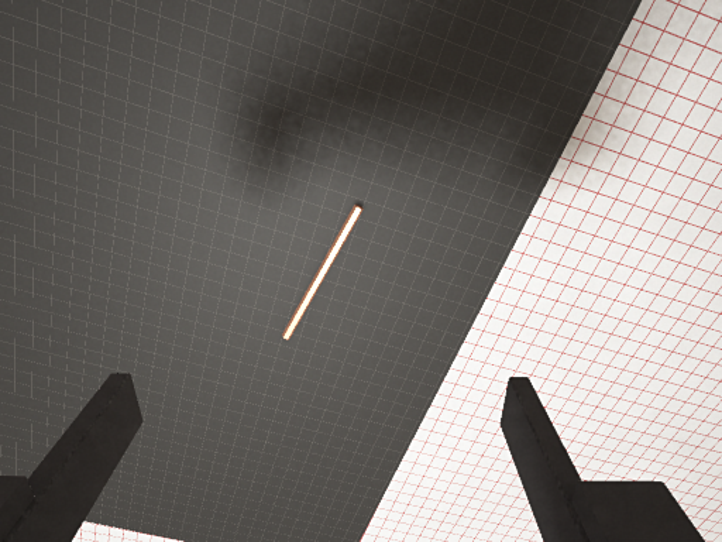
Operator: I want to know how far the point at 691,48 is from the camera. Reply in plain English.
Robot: From the lens, the point at 691,48 is about 17.8 centimeters away.
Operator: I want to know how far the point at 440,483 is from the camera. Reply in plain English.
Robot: From the lens, the point at 440,483 is about 28.8 centimeters away.
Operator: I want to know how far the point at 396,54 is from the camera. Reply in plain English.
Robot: From the lens, the point at 396,54 is about 17.9 centimeters away.
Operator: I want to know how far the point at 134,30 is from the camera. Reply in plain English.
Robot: From the lens, the point at 134,30 is about 17.5 centimeters away.
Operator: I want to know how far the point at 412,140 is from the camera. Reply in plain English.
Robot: From the lens, the point at 412,140 is about 19.3 centimeters away.
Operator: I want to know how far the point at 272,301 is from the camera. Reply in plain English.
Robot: From the lens, the point at 272,301 is about 22.9 centimeters away.
